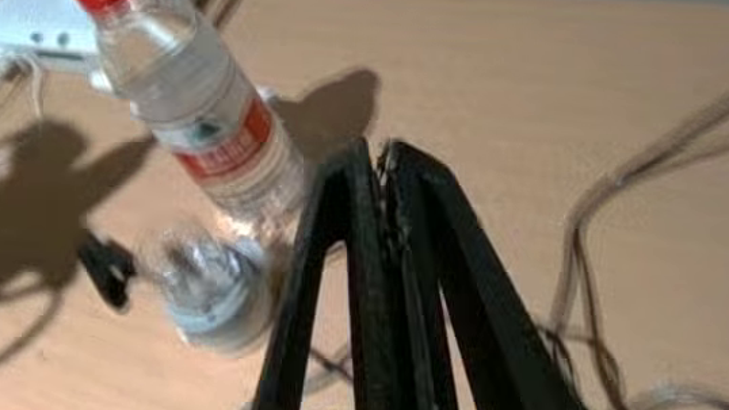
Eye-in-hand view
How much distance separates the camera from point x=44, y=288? 24.2 inches from the camera.
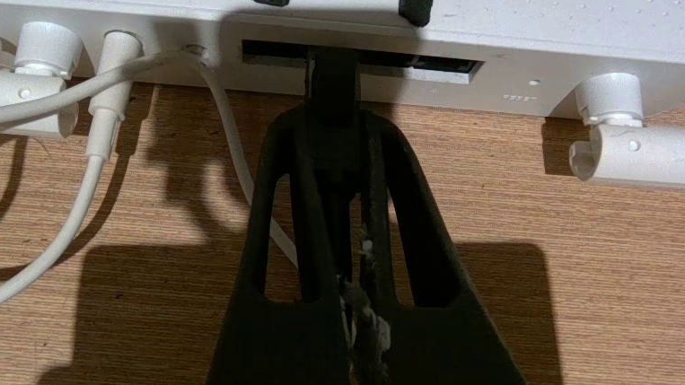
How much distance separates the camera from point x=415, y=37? 4.8 inches from the camera.
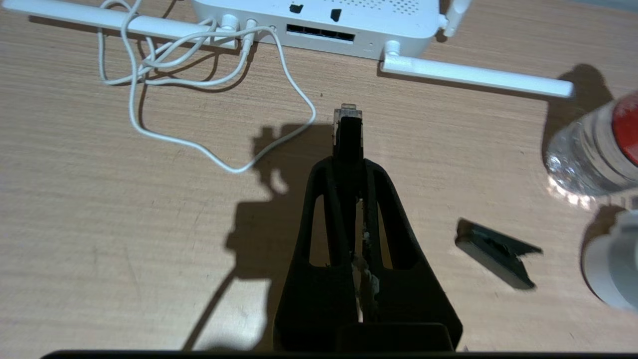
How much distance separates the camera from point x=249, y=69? 10.3 inches from the camera.
